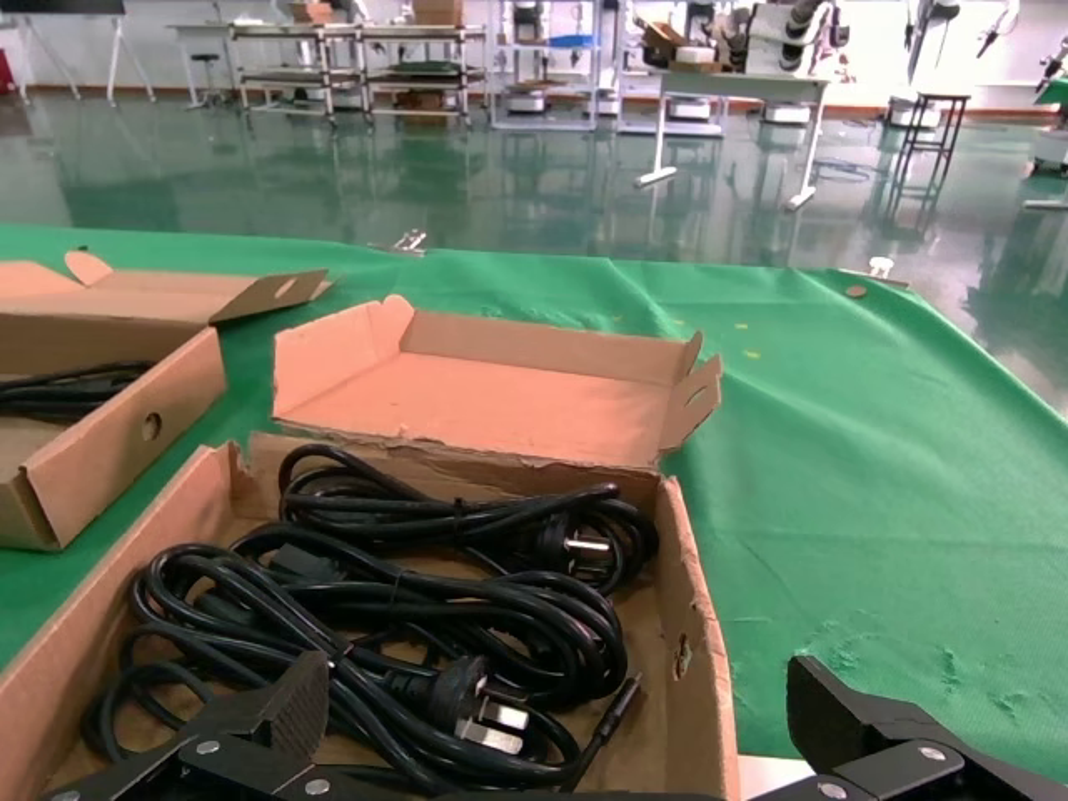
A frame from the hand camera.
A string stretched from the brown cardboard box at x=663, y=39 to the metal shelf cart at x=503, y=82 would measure 192.4 centimeters.
